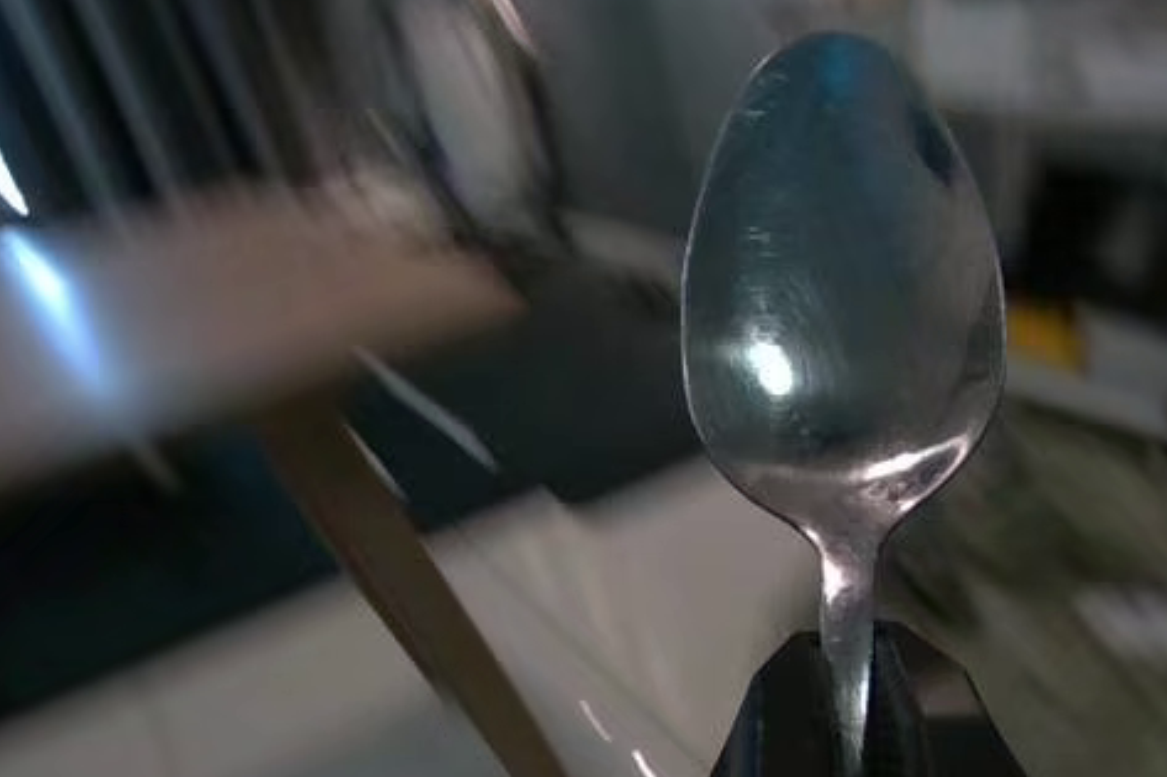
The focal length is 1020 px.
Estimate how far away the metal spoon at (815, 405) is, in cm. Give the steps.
Real size ≈ 3.8 cm
Endpoints: (689, 405), (995, 405)
Apparent size = 995 − 689 = 306 px
Depth = focal length × real size / apparent size = 1020 × 3.8 / 306 = 12.7 cm
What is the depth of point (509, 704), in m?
0.879
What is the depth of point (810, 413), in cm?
11.9
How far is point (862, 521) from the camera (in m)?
0.117
